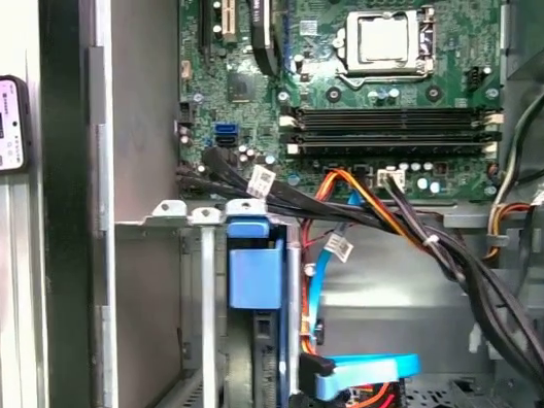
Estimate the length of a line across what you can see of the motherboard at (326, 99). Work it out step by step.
True size ~ 24.2 cm
Edge pixels: (180, 99), (500, 99)
Size in pixels = 500 - 180 = 320 px
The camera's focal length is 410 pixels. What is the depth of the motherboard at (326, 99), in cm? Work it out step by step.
Distance = focal length * true size / size in pixels = 410 * 24.2 / 320 = 31.0 cm
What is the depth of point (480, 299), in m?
0.220
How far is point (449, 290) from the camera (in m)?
0.330
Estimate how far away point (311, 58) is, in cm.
31.0
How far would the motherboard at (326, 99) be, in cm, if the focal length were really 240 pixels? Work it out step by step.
Distance = focal length * true size / size in pixels = 240 * 24.2 / 320 = 18.1 cm
